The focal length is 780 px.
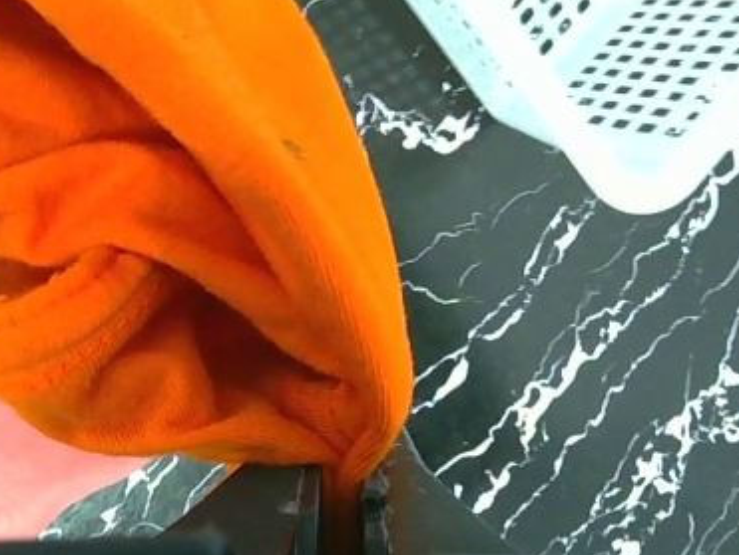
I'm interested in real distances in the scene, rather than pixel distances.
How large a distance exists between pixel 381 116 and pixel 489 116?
0.198 feet

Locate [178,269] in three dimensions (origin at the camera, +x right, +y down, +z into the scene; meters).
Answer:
(-0.025, -0.001, 0.102)

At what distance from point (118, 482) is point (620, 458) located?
0.292 metres

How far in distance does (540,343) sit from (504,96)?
0.141 metres

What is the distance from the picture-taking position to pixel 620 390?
0.458 meters

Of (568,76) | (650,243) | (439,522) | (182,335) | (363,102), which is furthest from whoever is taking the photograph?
(650,243)

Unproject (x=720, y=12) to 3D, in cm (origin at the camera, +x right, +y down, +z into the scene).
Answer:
(16.3, -12.3, 36.9)

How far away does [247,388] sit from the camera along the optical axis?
0.359 feet

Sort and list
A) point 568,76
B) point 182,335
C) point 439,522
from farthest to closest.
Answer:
point 568,76, point 182,335, point 439,522

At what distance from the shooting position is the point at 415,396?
39.7cm

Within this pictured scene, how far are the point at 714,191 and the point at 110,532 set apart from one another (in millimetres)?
387

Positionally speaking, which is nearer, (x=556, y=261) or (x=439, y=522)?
(x=439, y=522)

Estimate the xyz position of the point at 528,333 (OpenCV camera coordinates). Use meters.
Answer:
(0.087, 0.031, 0.424)

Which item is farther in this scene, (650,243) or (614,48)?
(650,243)

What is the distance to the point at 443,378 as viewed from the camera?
0.403m

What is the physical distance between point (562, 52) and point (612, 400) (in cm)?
20.0

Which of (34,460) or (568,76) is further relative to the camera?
(568,76)

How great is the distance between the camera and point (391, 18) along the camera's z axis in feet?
1.209

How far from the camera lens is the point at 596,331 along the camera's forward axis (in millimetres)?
444

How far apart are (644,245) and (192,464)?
0.921 ft

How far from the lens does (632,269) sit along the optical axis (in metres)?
0.451

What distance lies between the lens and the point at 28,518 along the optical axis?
0.284 m

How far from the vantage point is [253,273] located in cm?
10.2
